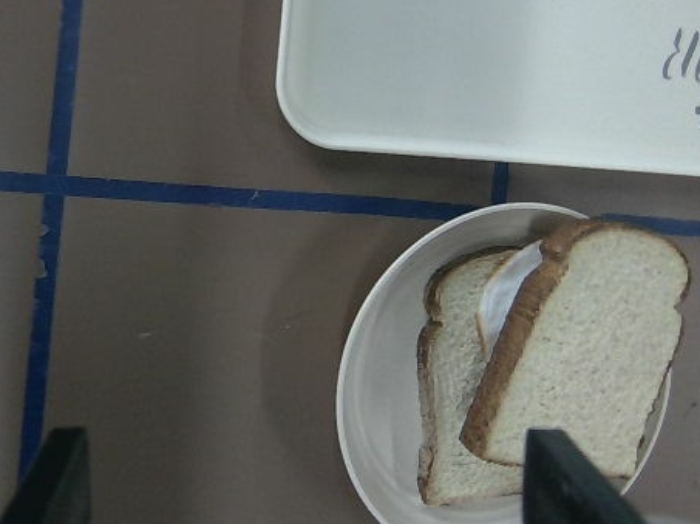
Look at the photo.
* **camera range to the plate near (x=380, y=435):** 0.387m
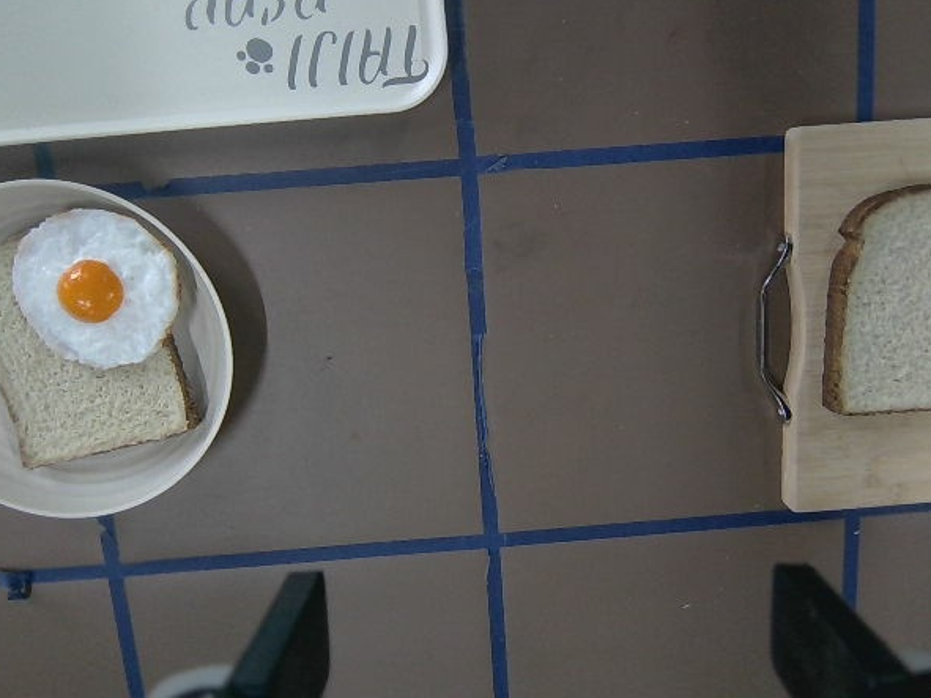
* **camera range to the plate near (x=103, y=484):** 0.443m
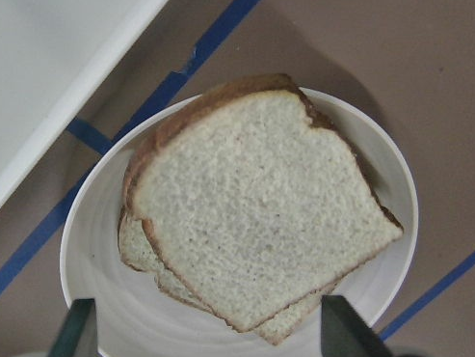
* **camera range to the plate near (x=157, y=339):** 0.275m
